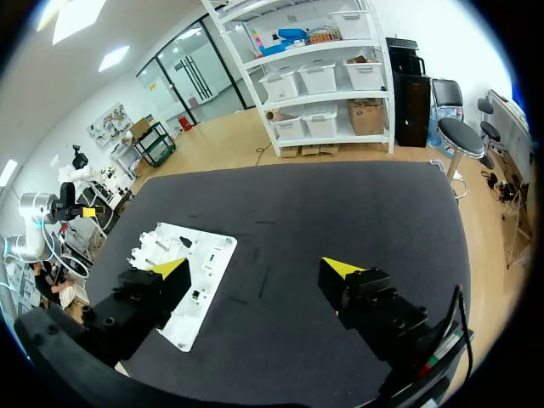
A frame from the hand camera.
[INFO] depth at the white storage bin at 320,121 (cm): 128.7
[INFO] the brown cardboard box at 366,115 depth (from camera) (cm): 111.1
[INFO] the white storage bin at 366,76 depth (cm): 85.5
